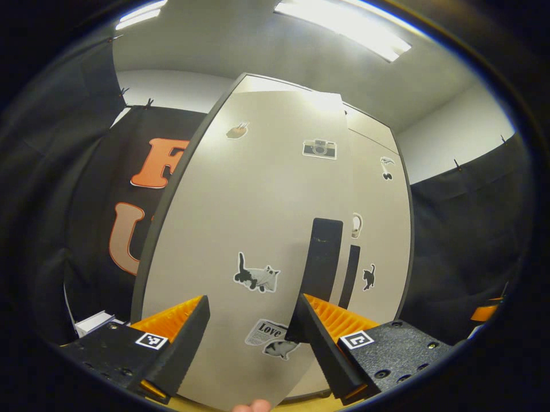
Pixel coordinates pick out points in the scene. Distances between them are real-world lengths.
Q1. If I drew a straight line from the spot at pixel (279, 209) to the spot at pixel (265, 237), how long would it be? No need to be exact.
A1. approximately 5 centimeters

Q2. Which is at less depth: the spot at pixel (337, 84) or the spot at pixel (265, 237)?
A2. the spot at pixel (265, 237)

Q3. At what distance from the camera does the spot at pixel (194, 105) appear? No need to be exact.
A3. approximately 97 centimeters

Q4. How much distance separates the camera from the spot at pixel (175, 254)? No need to be exact.
A4. approximately 20 centimeters

Q5. Given 10 centimeters, is the spot at pixel (163, 284) nearer the camera than that?
A5. nope

Q6. Which is closer: the spot at pixel (287, 294), the spot at pixel (279, 209)?
A6. the spot at pixel (287, 294)

Q7. Please compute the straight-line distance between the spot at pixel (175, 254) and the spot at pixel (337, 84). No need to be exact.
A7. approximately 225 centimeters

